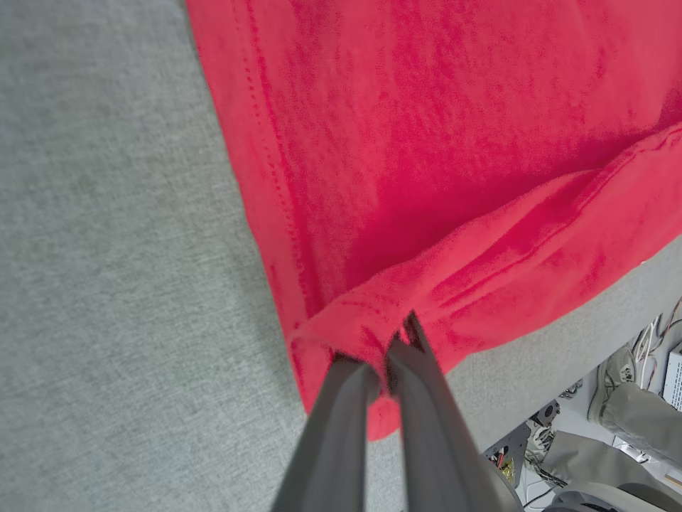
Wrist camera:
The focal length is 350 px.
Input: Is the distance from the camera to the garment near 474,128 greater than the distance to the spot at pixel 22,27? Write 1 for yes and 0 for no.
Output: 1
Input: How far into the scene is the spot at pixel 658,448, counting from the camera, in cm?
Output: 71 cm
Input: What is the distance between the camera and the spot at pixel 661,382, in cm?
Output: 107 cm
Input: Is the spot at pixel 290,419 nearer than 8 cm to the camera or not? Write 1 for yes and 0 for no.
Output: 0
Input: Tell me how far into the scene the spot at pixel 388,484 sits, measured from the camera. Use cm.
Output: 17 cm
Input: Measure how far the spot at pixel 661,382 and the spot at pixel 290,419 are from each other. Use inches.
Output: 60 in
